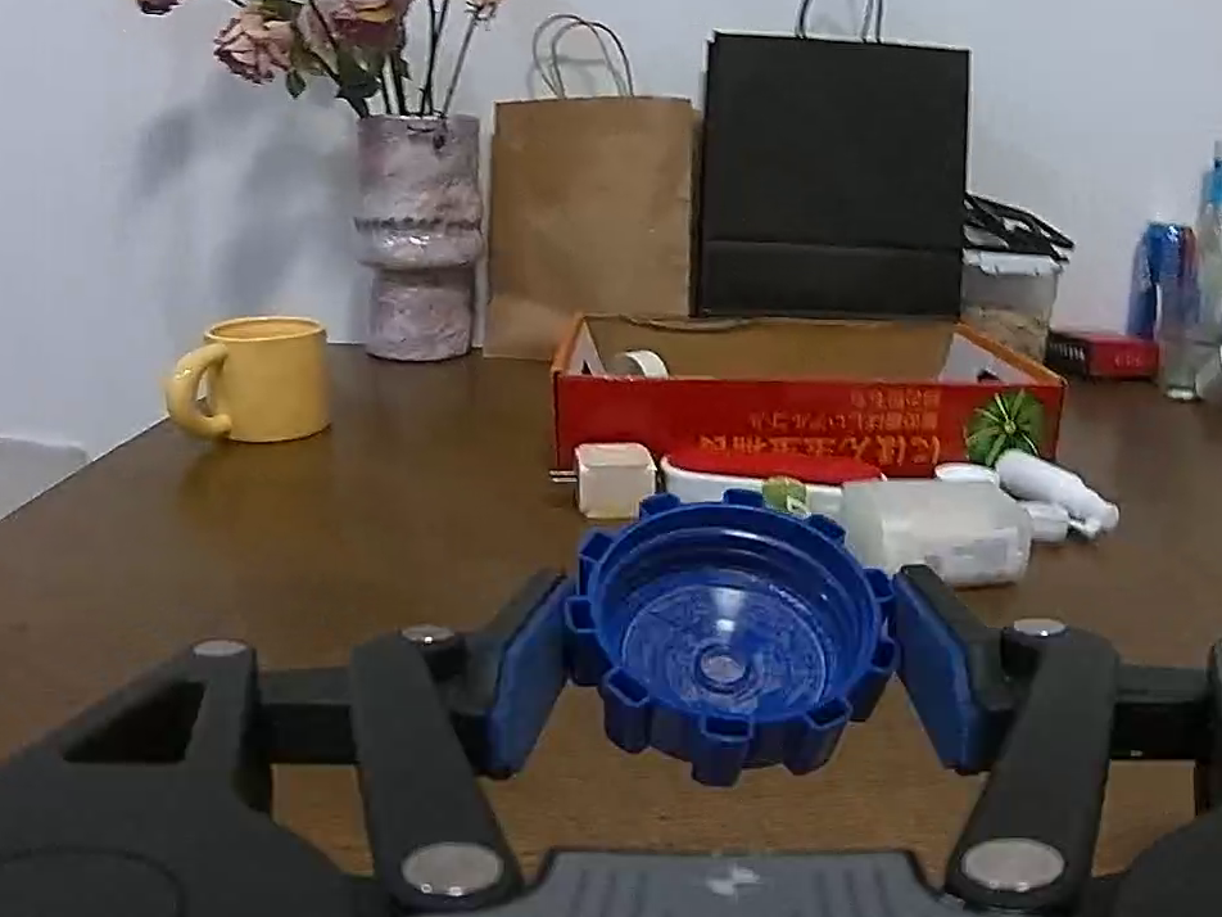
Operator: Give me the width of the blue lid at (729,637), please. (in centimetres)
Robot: approximately 4.7 cm
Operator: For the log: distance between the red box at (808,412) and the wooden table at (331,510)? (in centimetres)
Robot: approximately 29.5 cm
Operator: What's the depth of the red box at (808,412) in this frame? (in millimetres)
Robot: approximately 591 mm
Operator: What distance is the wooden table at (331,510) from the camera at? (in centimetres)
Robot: approximately 52.2 cm
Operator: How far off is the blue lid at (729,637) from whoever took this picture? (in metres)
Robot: approximately 0.145 m
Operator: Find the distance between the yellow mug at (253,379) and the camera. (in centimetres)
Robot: approximately 61.8 cm
